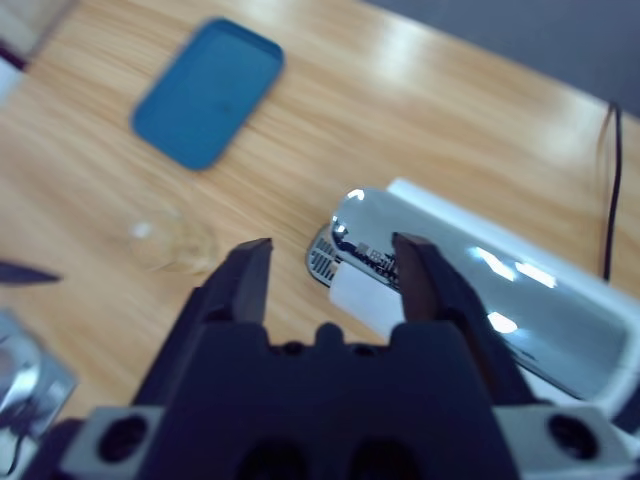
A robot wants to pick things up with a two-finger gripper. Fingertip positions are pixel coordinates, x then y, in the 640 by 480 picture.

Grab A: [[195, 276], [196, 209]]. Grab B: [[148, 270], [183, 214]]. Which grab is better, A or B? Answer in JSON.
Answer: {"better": "B", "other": "slips"}

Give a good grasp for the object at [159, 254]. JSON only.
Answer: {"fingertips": [[159, 278], [182, 212]]}

